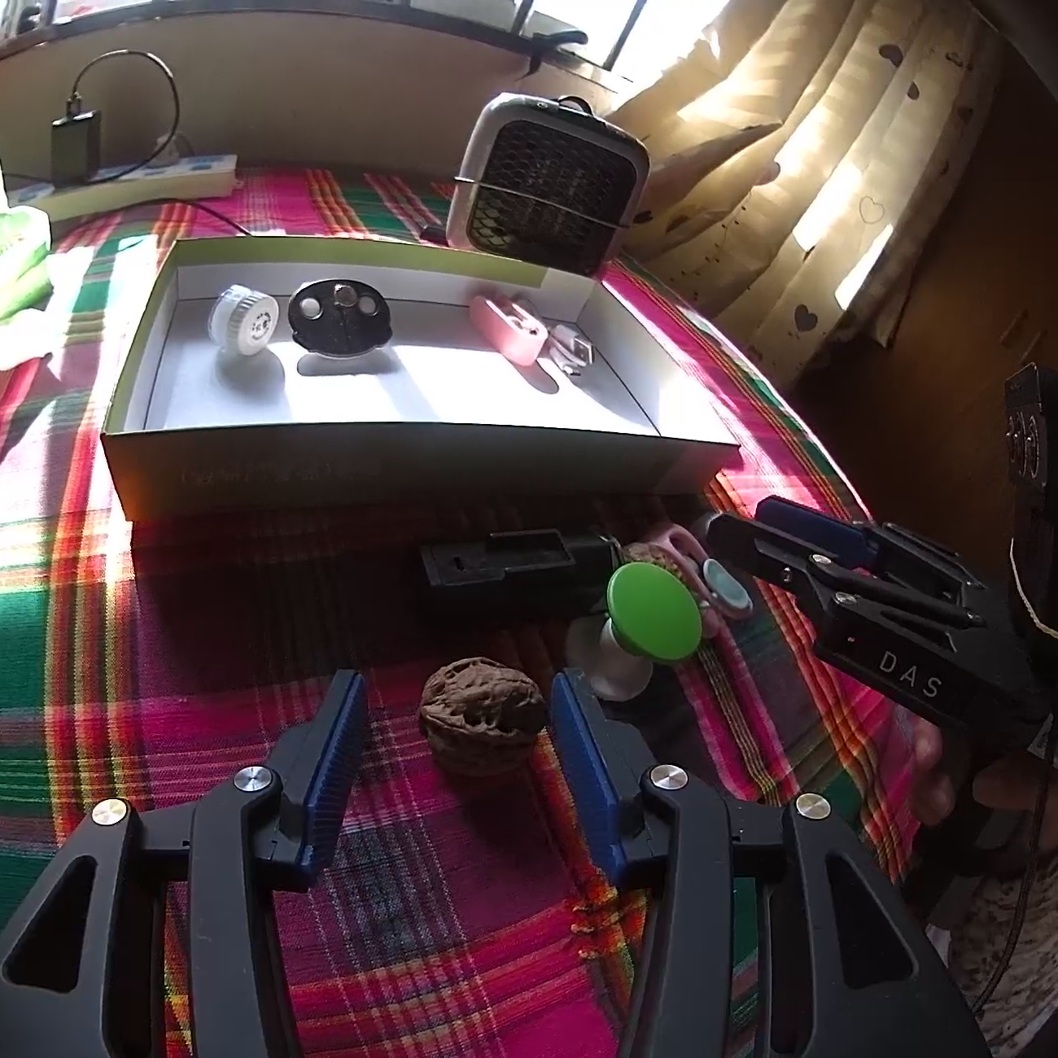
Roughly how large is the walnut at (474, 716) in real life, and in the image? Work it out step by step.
True size ≈ 2.9 cm
Endpoints: (421, 695), (534, 741)
Size in pixels = √((534 − 421)² + (741 − 695)²) = 122 px
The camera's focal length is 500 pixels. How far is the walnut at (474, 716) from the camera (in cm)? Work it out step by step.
Depth = focal length × true size / size in pixels = 500 × 2.9 / 122 = 11.9 cm
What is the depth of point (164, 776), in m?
0.10
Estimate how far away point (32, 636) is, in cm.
10.4
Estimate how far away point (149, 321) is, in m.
0.15
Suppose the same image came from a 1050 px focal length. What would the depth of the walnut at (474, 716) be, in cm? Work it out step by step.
Depth = focal length × true size / size in pixels = 1050 × 2.9 / 122 = 25.0 cm
